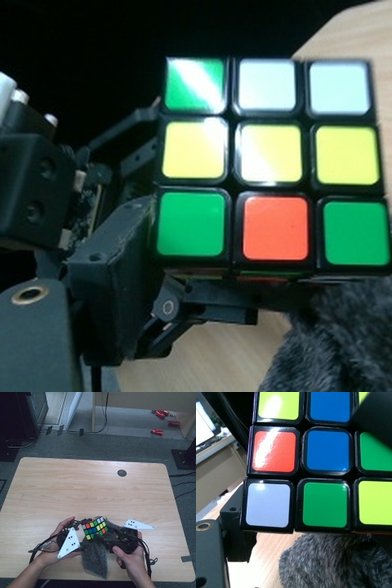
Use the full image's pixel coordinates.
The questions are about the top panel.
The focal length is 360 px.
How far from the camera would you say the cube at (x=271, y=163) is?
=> 8.4 cm
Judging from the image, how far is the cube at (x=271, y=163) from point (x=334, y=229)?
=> 2.1 cm
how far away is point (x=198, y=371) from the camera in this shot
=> 25.3 cm
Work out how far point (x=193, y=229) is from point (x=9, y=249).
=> 10.3 cm
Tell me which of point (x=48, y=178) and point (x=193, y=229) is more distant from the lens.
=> point (x=48, y=178)
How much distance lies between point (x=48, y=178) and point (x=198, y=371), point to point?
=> 17.8 cm
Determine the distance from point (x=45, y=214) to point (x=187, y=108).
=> 8.3 cm
